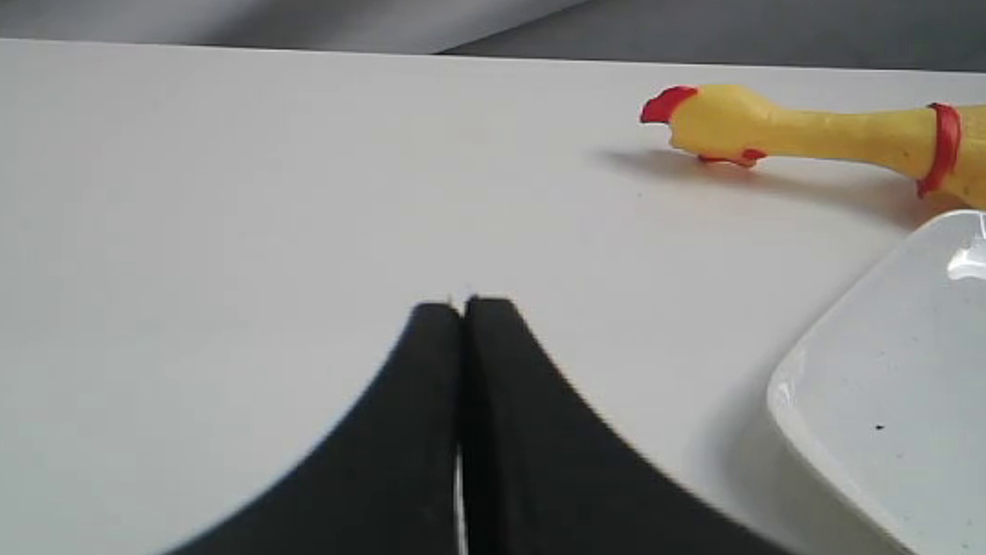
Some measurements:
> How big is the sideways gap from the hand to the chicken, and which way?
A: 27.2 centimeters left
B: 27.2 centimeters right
B
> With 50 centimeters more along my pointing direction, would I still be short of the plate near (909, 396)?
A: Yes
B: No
B
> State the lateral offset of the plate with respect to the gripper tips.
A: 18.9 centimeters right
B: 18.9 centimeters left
A
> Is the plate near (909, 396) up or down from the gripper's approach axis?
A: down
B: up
A
